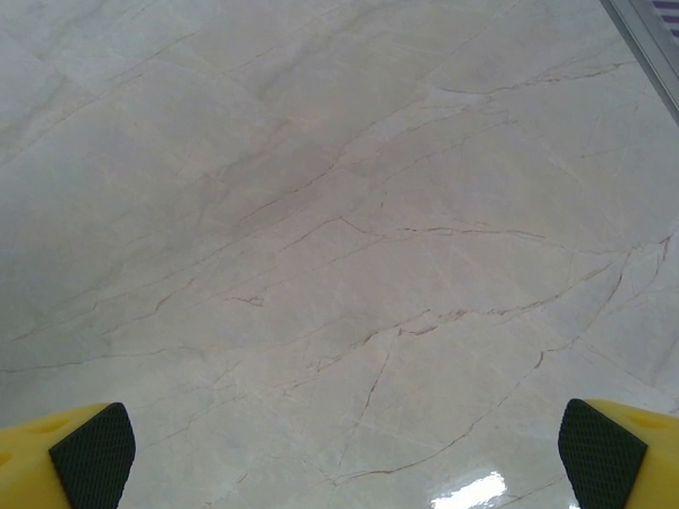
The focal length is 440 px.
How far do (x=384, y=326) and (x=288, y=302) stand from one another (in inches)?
2.09

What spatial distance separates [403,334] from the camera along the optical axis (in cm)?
23.5

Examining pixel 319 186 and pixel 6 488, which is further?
pixel 319 186

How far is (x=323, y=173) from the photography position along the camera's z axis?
25.1cm

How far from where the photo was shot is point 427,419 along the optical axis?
0.23 m

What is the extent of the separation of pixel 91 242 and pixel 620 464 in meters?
0.26

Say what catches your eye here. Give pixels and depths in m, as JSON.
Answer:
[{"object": "metal frame rail", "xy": [647, 44], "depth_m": 0.266}]

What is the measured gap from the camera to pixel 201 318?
0.24 meters

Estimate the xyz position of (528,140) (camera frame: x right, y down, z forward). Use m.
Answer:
(0.108, -0.065, 0.251)

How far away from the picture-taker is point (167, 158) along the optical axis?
255 mm

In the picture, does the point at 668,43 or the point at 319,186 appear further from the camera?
the point at 668,43

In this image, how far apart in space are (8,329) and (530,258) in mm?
290

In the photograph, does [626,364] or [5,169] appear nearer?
[626,364]

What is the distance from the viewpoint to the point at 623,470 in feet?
0.24

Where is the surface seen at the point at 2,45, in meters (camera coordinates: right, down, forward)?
(-0.207, -0.129, 0.269)

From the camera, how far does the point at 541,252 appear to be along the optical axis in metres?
0.24

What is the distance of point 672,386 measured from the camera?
22.7cm

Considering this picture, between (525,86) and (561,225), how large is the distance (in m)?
0.09
